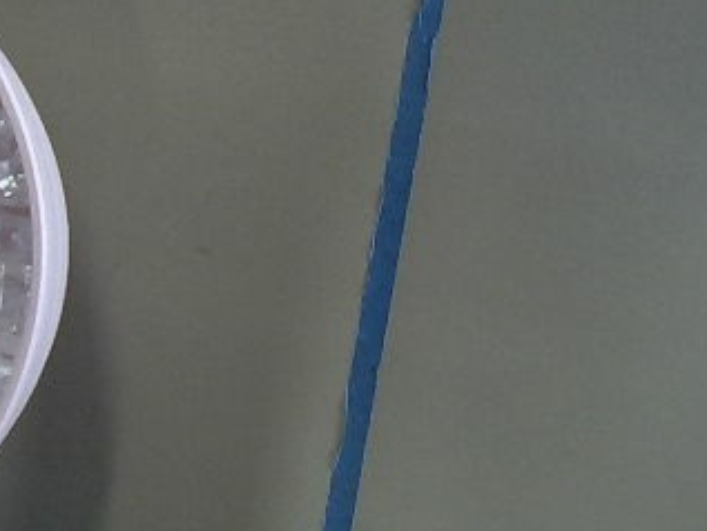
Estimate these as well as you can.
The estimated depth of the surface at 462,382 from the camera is 14.1 in.
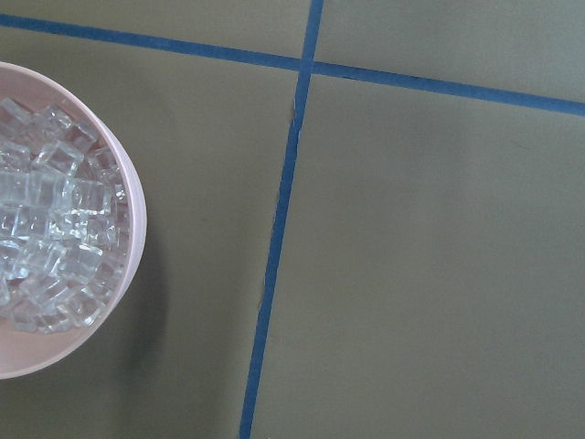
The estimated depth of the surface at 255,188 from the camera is 13.9 in.
